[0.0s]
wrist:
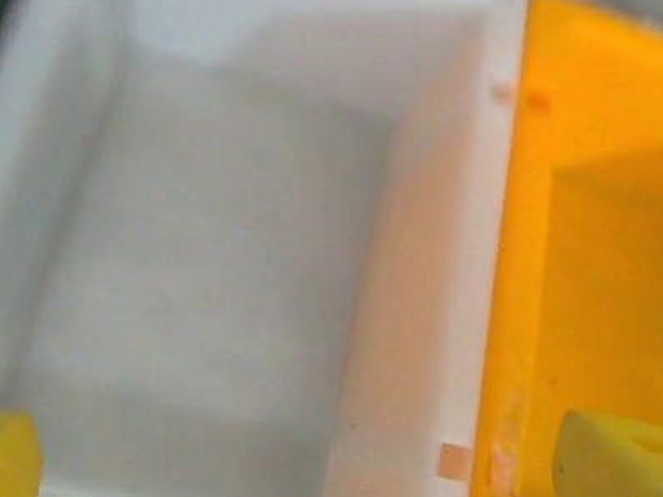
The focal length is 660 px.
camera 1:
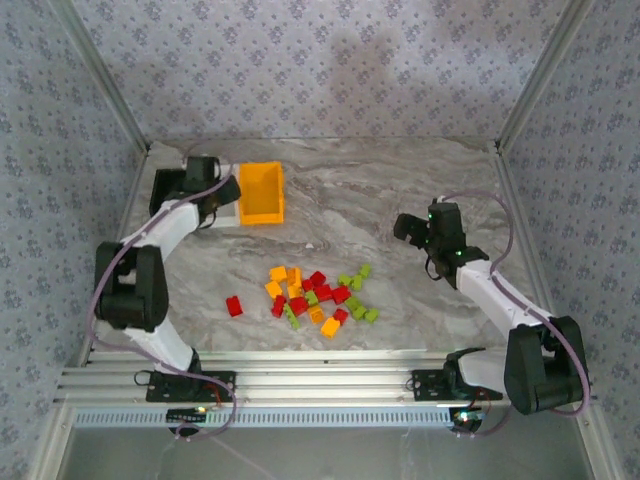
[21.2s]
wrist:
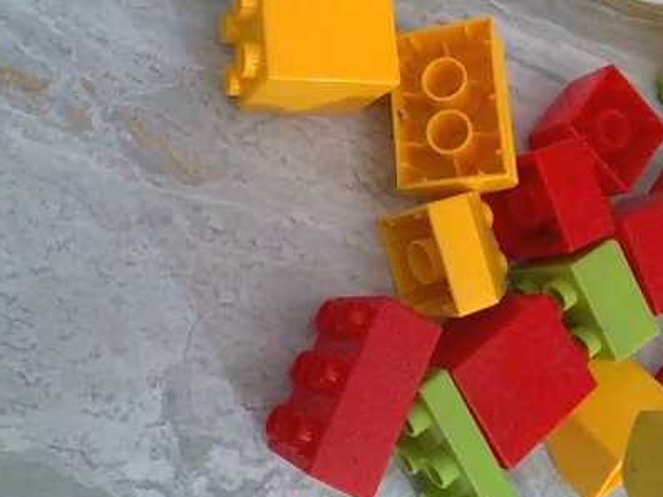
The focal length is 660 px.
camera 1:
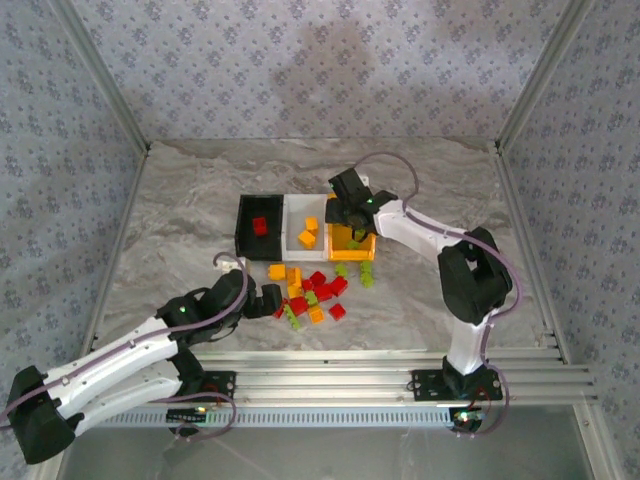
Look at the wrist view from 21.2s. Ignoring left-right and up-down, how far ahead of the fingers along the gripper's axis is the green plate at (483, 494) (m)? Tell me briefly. Approx. 0.052m.
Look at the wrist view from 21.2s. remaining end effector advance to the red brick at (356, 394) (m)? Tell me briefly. About 0.057m, forward only.
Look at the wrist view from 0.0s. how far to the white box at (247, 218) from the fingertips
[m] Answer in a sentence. The fingertips are 0.136m from the white box at (247, 218).
